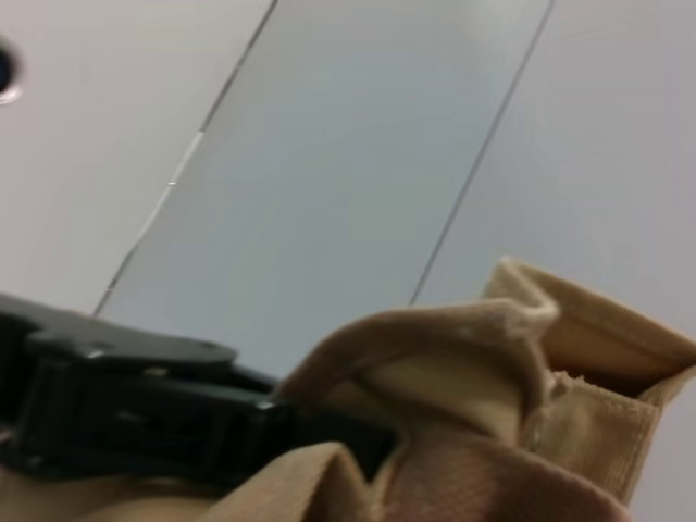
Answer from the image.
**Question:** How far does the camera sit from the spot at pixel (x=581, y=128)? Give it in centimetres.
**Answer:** 54.0 cm

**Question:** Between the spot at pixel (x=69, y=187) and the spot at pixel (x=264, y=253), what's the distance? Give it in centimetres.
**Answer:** 21.9 cm

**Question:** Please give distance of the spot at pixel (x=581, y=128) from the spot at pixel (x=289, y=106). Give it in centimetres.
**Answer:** 31.7 cm

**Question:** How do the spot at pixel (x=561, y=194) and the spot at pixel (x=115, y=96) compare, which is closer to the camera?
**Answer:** The spot at pixel (x=561, y=194)

